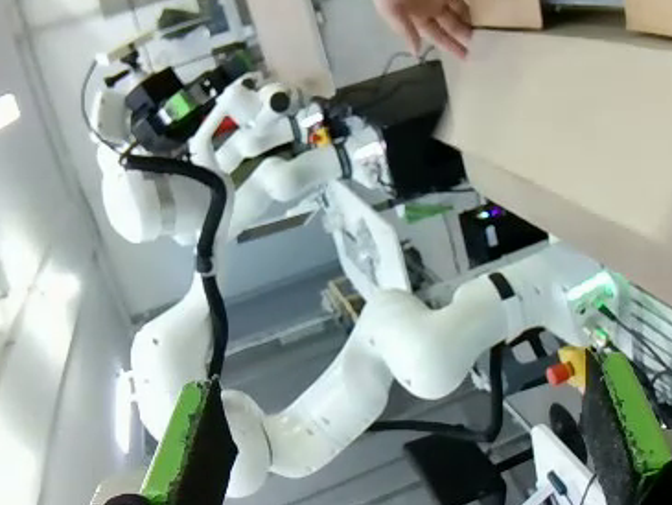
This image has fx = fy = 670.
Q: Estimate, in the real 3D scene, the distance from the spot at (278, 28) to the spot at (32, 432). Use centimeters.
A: Best guess: 229.2 cm.
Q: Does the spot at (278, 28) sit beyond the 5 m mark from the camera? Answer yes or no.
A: no
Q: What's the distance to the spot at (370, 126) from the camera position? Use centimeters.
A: Depth: 205.8 cm.
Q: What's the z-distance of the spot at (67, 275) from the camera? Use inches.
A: That's 186.4 in.
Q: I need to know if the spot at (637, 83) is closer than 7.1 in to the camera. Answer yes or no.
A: no
